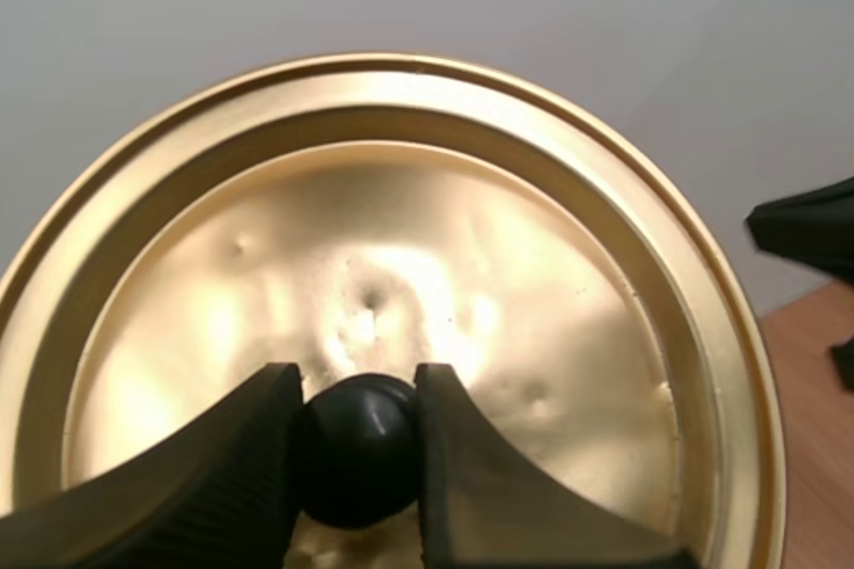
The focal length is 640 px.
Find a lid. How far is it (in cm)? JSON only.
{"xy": [341, 216], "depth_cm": 15.4}
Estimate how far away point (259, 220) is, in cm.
15.4
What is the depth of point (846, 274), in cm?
27.2
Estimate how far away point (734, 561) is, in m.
0.123
